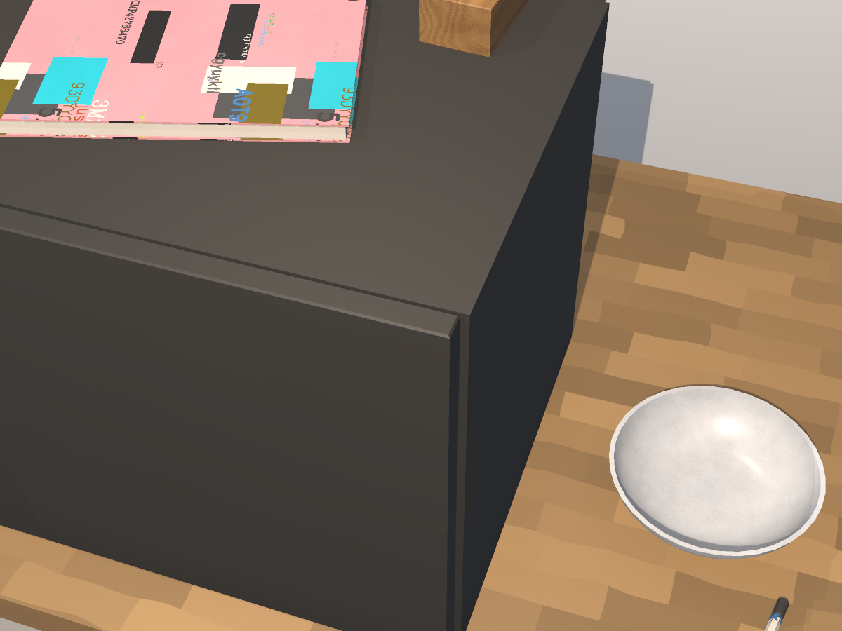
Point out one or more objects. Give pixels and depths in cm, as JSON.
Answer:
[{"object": "bowl", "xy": [716, 472], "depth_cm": 80.1}]

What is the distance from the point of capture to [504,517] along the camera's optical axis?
2.534 ft

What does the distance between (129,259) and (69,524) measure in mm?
260

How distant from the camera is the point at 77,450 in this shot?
681 mm

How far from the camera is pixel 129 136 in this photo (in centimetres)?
61.2

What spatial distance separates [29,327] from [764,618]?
1.476ft

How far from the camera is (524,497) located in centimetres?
79.3

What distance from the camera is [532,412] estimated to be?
782 mm

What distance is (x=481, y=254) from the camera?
1.807 ft

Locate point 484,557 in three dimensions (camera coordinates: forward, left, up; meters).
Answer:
(0.728, -0.038, -0.143)

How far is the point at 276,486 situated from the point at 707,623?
0.906ft

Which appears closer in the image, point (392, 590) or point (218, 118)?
point (218, 118)

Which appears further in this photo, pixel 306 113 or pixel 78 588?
pixel 78 588

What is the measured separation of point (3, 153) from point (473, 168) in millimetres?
231

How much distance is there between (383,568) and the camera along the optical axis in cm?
65.9

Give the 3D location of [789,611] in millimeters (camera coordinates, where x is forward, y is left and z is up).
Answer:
(733, -219, -176)

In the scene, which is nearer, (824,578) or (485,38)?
(485,38)

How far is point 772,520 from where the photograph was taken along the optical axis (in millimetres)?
769
